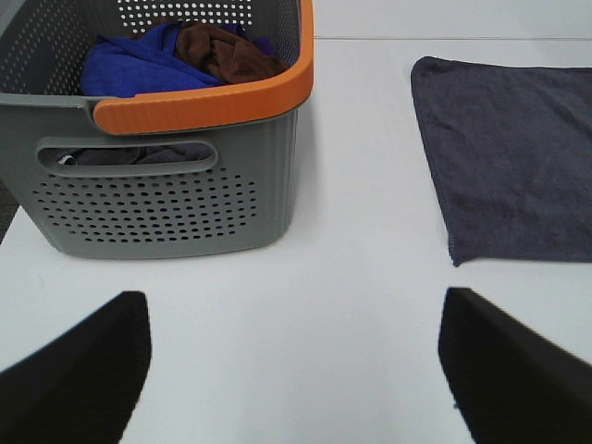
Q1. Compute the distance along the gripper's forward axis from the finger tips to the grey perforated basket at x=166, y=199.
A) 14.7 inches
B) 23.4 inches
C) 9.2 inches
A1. C

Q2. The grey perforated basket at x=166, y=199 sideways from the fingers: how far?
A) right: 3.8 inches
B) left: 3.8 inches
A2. B

